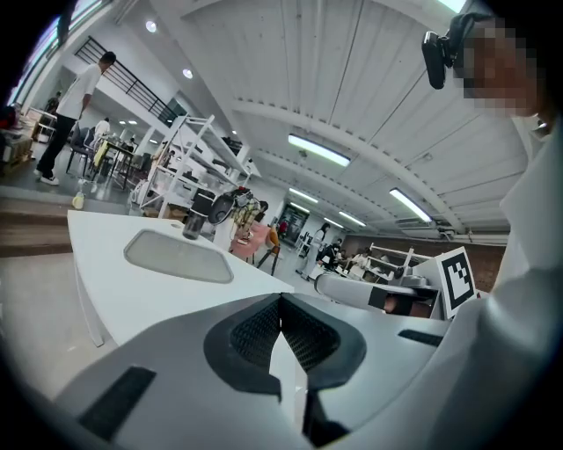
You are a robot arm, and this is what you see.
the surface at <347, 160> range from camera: 2.06 m.
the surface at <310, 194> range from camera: 4.96 m.
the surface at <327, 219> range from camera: 4.94 m.
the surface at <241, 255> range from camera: 2.32 m.
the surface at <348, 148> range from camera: 2.17 m.
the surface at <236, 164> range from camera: 2.92 m.
